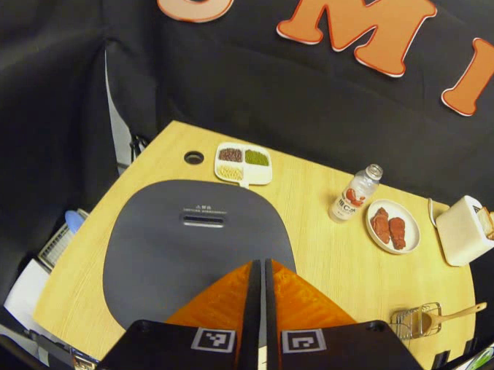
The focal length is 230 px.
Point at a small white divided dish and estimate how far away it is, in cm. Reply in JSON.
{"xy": [255, 172], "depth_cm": 64.8}
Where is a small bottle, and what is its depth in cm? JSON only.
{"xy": [359, 191], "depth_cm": 48.8}
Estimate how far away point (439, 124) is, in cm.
52.4
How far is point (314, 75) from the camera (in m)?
0.592
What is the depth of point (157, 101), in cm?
87.8
